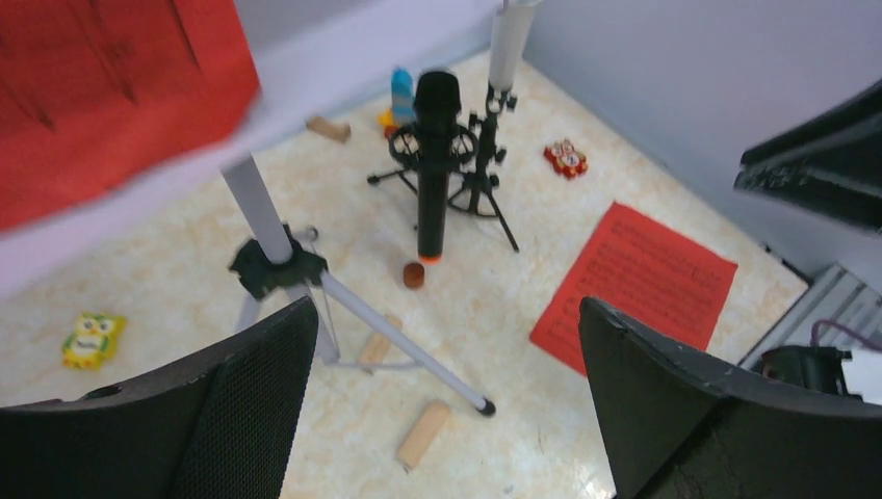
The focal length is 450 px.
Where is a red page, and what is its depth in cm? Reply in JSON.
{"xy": [641, 267], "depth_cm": 67.1}
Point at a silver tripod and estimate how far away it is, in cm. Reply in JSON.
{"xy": [277, 241], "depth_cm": 31.1}
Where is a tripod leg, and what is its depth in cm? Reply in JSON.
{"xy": [335, 290], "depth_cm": 35.8}
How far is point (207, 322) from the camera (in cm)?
58.5
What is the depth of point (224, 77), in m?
0.14
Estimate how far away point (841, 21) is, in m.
0.55
